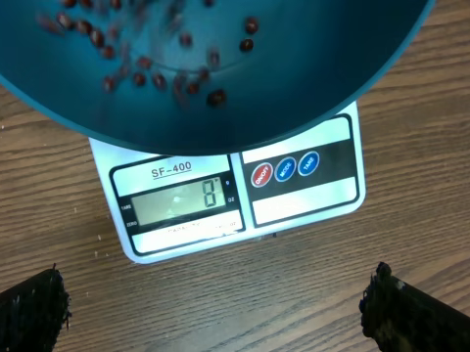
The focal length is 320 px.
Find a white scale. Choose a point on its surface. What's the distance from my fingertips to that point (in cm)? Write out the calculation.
Where the fingertips would meet: at (219, 289), depth ≈ 9.5 cm
White scale: at (194, 203), depth ≈ 18.7 cm
Forward = object depth - fingertip depth = 18.7 - 9.5 = 9.2 cm
Right of the fingertips ≈ -1.6 cm
Down from the fingertips ≈ -1.8 cm
Distance = √(forward² + right² + down²) = √(9.2² + (-1.6)² + (-1.8)²) = 9.5 cm
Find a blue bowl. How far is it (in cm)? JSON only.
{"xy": [331, 43], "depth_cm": 14.3}
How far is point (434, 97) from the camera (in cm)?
21.0
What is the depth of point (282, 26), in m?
0.170
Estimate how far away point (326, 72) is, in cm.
13.4
